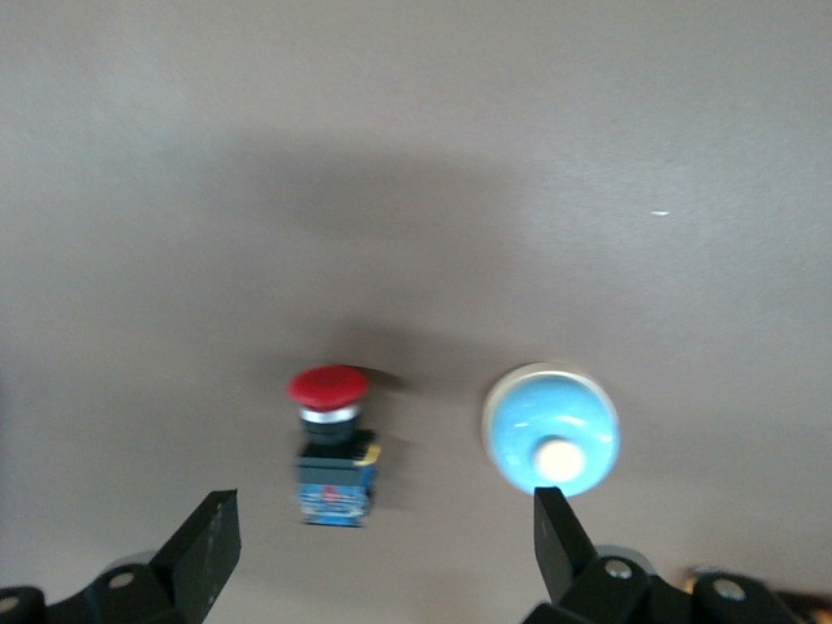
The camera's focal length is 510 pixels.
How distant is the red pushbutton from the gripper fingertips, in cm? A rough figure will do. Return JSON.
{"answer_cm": 9}
